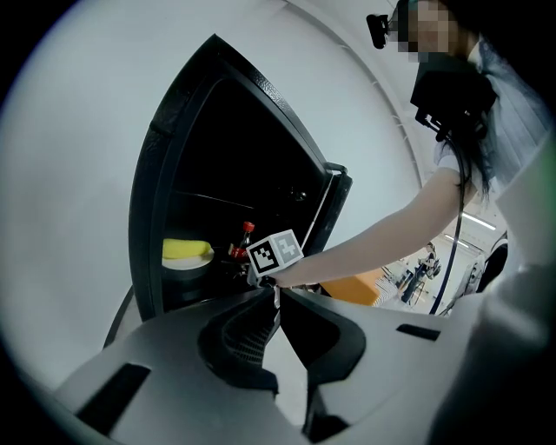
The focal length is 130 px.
sensor-to-spot at pixel (343, 122) distance: 0.955m
more remote of the fridge at (173, 130) and the white plate at (186, 262): The white plate
distance camera to the spot at pixel (170, 255): 0.271m
the spot at pixel (318, 156) depth (from camera): 0.262m
camera distance the spot at pixel (363, 165) minus the spot at pixel (311, 138): 1.002m
